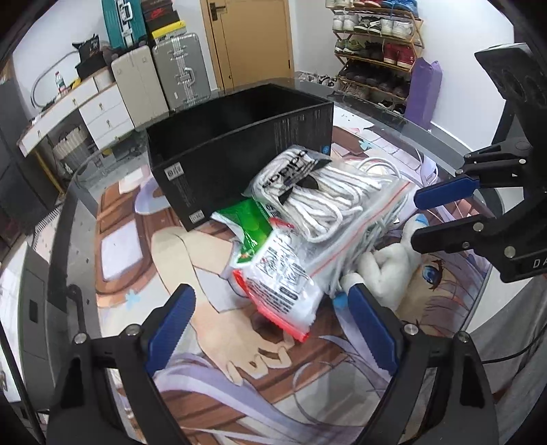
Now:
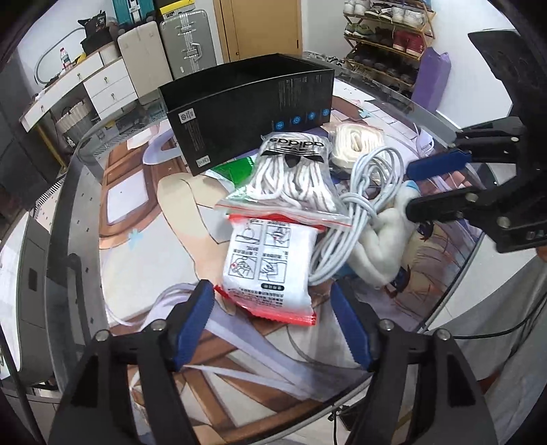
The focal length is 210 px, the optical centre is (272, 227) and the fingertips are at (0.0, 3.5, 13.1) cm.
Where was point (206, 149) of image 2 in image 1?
[198, 203]
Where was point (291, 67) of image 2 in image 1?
[285, 100]
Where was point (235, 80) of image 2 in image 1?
[228, 120]
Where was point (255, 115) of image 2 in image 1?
[250, 162]
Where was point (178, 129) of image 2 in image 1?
[166, 185]
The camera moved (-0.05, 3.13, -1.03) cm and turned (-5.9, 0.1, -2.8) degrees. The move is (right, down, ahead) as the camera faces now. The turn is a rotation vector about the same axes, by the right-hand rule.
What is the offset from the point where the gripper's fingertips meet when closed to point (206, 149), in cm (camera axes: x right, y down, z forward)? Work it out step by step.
Same point in image 1: (198, 203)
Lens distortion: too large to triangulate
Depth by eye ~ 17.5 cm
Right of the camera ~ -5.9 cm
Down from the camera ~ -7.1 cm
Offset = (right, down, depth) - fingertips = (-5.9, -7.1, 17.5) - (0.0, 3.5, 13.1) = (-5.9, -10.6, 4.4) cm
Between the fingers? no
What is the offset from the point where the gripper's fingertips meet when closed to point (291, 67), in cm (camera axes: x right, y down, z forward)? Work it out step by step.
Same point in image 1: (285, 100)
Lens distortion: too large to triangulate
Depth by eye ~ 21.6 cm
Right of the camera ~ 2.5 cm
Down from the camera ~ -20.9 cm
Offset = (right, down, depth) - fingertips = (2.5, -20.9, 21.6) - (0.0, 3.5, 13.1) = (2.5, -24.4, 8.5) cm
Between the fingers? no
